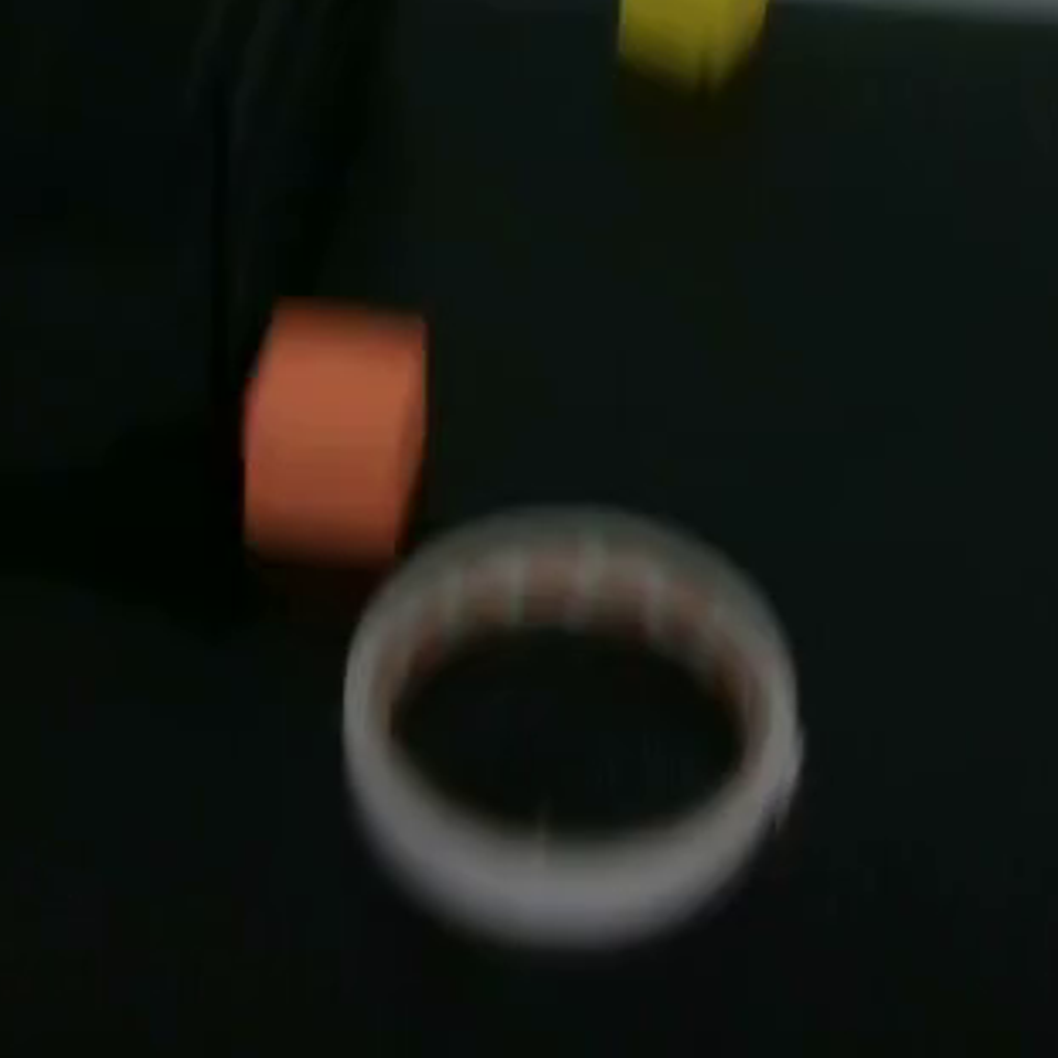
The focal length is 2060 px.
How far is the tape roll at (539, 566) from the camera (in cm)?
43.8
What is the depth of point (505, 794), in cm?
44.3
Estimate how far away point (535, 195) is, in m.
0.59
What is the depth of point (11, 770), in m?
0.44
